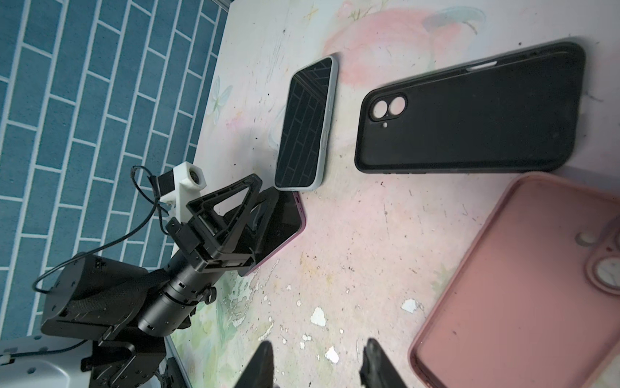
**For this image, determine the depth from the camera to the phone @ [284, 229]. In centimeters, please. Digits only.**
30.8

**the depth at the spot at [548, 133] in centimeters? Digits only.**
15.1

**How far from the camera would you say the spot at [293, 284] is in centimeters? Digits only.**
28.6

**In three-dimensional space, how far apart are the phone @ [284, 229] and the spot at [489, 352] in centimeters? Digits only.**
22.2

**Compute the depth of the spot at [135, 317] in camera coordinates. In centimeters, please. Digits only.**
24.8

